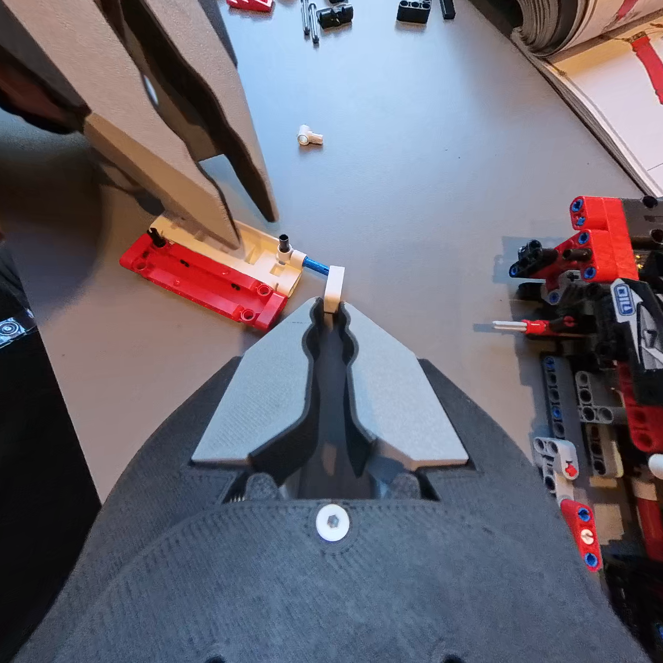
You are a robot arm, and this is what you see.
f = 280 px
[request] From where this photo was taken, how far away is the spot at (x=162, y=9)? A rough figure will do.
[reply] ~11cm
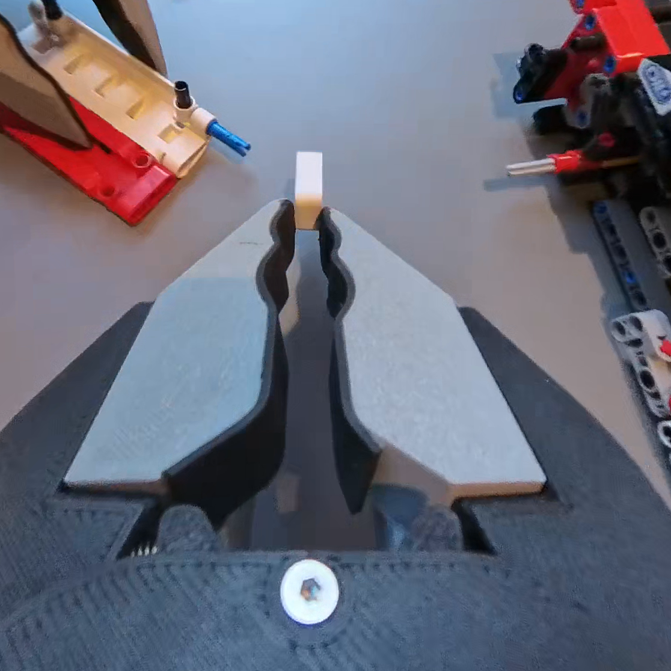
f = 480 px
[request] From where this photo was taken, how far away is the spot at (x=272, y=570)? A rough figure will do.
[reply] ~6cm
